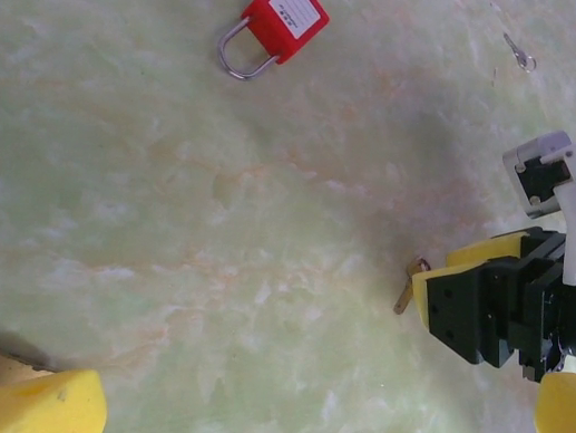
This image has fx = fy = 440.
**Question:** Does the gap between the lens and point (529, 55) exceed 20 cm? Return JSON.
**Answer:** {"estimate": true}

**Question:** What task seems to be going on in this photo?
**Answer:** A robot seems to be handling a key, perhaps to use with a red padlock.

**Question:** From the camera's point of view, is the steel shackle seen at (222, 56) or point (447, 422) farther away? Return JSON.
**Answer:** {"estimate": "point (447, 422)"}

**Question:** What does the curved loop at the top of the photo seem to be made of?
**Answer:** Shiny metal

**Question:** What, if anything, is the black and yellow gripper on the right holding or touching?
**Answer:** It seems to be holding or touching a small brass-coloured key.

